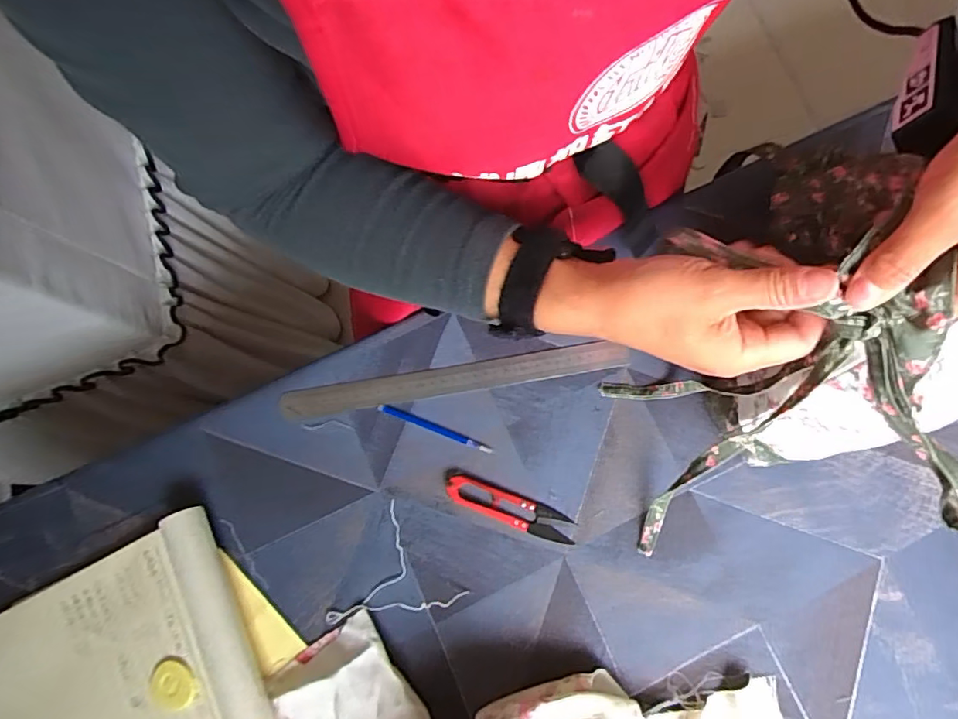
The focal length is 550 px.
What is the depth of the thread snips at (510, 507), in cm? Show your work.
Edge pixels: (445, 487), (574, 541)
Actual size parallel to the image plane ≈ 12.3 cm
Size in pixels = √((574 - 445)² + (541 - 487)²) = 140 px
Distance from the camera = focal length · actual size / size in pixels = 550 · 12.3 / 140 = 48.3 cm
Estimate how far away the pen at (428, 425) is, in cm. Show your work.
Edge pixels: (380, 406), (492, 450)
Actual size parallel to the image plane ≈ 11.1 cm
Size in pixels = √((492 - 380)² + (450 - 406)²) = 120 px
Distance from the camera = focal length · actual size / size in pixels = 550 · 11.1 / 120 = 50.9 cm
